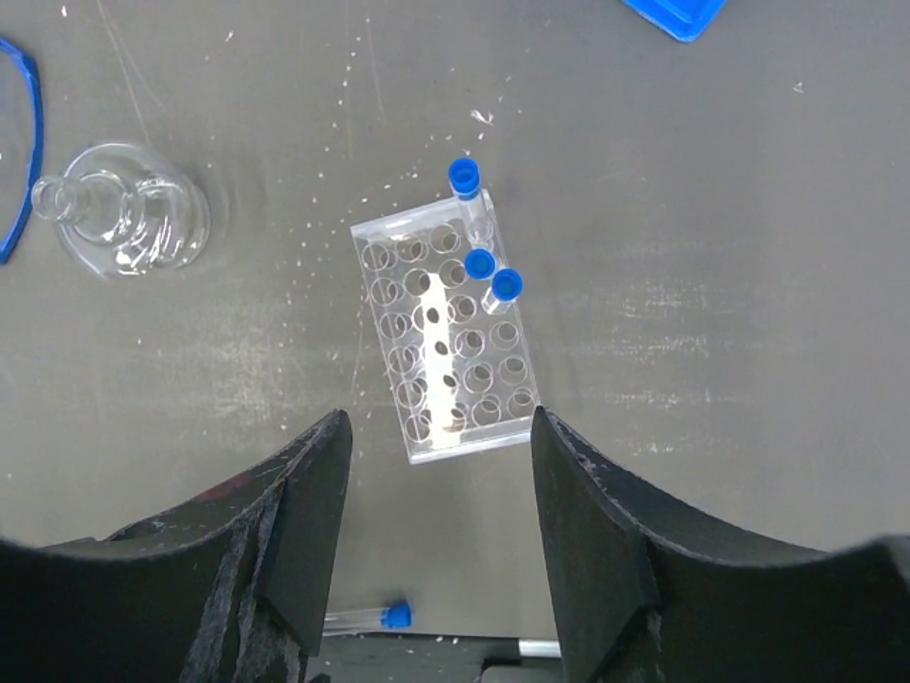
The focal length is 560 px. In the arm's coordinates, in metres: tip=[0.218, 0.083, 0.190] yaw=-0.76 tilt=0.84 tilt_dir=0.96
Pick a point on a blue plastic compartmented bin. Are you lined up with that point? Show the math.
Blue plastic compartmented bin: pixel (684, 20)
Going straight down, the gripper lands at: (494, 369)
Error right in the image ≈ 0.096 m
Error up in the image ≈ 0.181 m
Image right, in the arm's axes = (cos(yaw), sin(yaw)) = (cos(-0.76), sin(-0.76)) = (0.725, -0.689)
Image up, in the arm's axes = (-sin(yaw), cos(yaw)) = (0.689, 0.725)
Move = error right × image right + error up × image up = 0.096 × (0.725, -0.689) + 0.181 × (0.689, 0.725) = (0.194, 0.065) m
Target = tip + move = (0.218, 0.083) + (0.194, 0.065) = (0.412, 0.148) m
Distance to move = √(0.194² + 0.065²) = 0.205 m
Lined up (within 0.02 m)? 0.205 ≥ 0.02, so no
